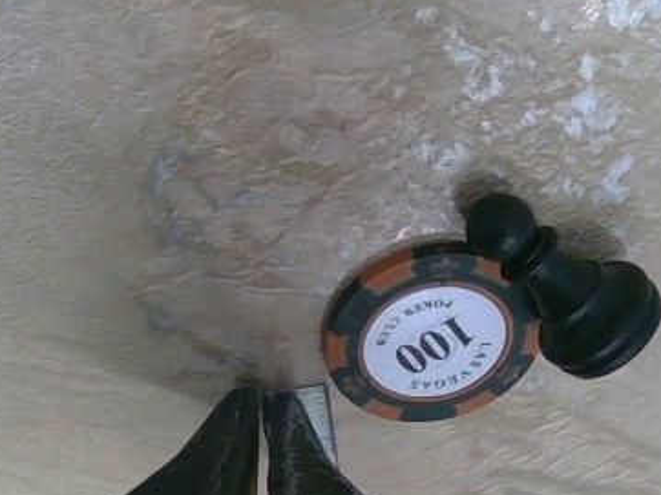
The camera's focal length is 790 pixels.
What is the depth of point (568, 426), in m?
0.161
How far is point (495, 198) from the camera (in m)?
0.122
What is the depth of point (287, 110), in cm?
11.5
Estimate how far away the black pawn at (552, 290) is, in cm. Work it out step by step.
Physical size ≈ 3.1 cm
Edges: (470, 244), (645, 343)
Apparent size = √((645 − 470)² + (343 − 244)²) = 201 px
Depth = focal length × physical size / apparent size = 790 × 3.1 / 201 = 12.2 cm
